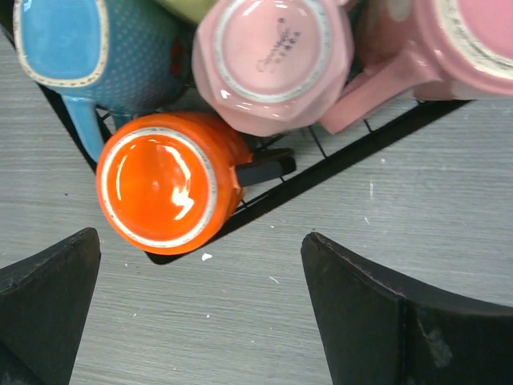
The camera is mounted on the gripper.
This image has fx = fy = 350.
Reading the picture downward from its upper edge, which comes last, the light blue cup @ 103,50 or the glossy orange ceramic mug?
A: the light blue cup B: the glossy orange ceramic mug
Answer:
B
From the wrist camera's view, on which side of the gripper, left or right, could another object sit while sharing the light blue cup @ 103,50's side?
A: right B: left
Answer:
B
Making a two-panel strip of the pink cup @ 445,50 and the glossy orange ceramic mug arranged as they are in the photo, which panel goes on the right, the glossy orange ceramic mug or the pink cup @ 445,50?
A: the pink cup B: the glossy orange ceramic mug
Answer:
A
With pixel x increasing to the right, is the image centre's x minus the glossy orange ceramic mug's x-coordinate positive or negative?
A: negative B: positive
Answer:
B
Looking from the camera, where would a wedge on the pink cup @ 445,50 stop it from drifting sideways into the light blue cup @ 103,50, right or left?
A: left B: right
Answer:
A
If the photo were a map with north at the top, would the pink cup @ 445,50 be south of the glossy orange ceramic mug?
A: yes B: no
Answer:
B
